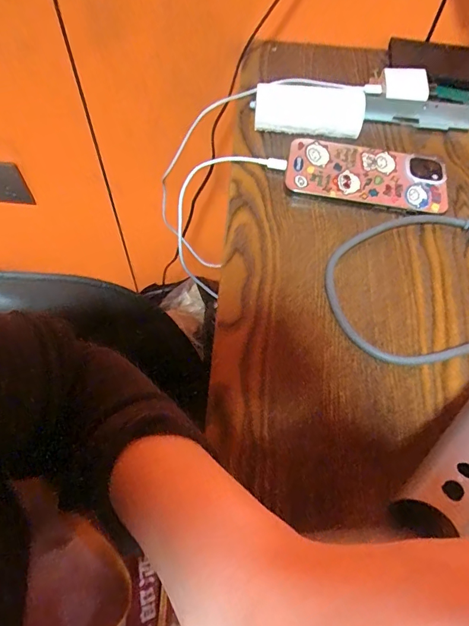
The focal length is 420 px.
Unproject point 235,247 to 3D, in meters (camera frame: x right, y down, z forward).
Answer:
(0.001, -0.053, 0.344)

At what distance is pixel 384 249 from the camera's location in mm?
352

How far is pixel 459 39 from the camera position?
46.0 cm

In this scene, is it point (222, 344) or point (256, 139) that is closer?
point (222, 344)

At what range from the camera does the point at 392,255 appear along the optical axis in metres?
0.350

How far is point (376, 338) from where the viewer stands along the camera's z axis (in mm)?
316

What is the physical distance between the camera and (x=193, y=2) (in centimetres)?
45.2

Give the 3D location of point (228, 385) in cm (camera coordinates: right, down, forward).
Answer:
(-0.4, 5.0, 29.2)

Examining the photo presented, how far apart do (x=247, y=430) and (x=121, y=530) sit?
13.2 cm

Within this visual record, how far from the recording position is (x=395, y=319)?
323mm

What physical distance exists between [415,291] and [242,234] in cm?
14.5

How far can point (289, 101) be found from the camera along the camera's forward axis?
0.394m

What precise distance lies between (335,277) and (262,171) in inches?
4.89

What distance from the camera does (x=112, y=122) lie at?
0.602 m

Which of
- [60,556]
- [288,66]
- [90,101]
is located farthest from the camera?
[90,101]

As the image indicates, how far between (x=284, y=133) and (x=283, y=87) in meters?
0.039

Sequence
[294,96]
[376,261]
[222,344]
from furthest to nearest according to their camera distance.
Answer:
[294,96], [376,261], [222,344]

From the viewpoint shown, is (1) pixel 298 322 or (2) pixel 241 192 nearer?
(1) pixel 298 322

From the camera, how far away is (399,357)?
12.09 inches

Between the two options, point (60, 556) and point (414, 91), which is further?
point (414, 91)

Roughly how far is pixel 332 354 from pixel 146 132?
1.799 feet

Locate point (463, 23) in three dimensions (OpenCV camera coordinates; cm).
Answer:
(24.1, -30.5, 44.7)

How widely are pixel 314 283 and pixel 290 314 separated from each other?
3.5 centimetres
